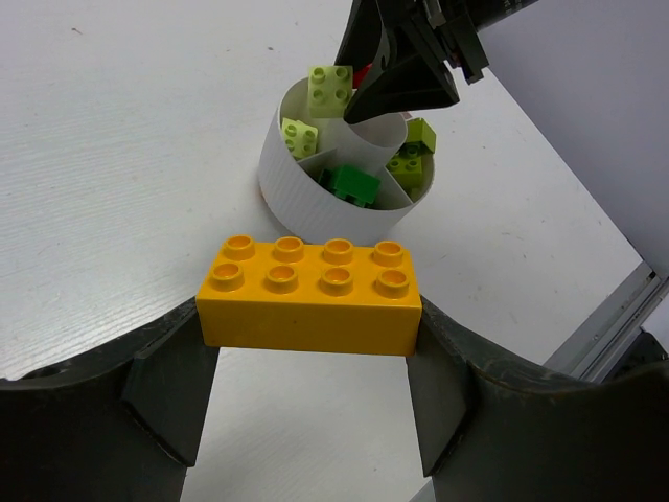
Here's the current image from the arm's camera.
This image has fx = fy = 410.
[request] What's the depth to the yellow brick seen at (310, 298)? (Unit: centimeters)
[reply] 11.5 cm
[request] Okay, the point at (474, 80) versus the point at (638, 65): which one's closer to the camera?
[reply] the point at (474, 80)
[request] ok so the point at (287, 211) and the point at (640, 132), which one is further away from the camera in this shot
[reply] the point at (640, 132)
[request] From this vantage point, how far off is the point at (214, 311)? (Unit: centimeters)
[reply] 11.7 cm
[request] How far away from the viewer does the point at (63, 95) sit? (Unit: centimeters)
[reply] 36.5 cm
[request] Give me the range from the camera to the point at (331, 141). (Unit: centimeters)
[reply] 33.4 cm
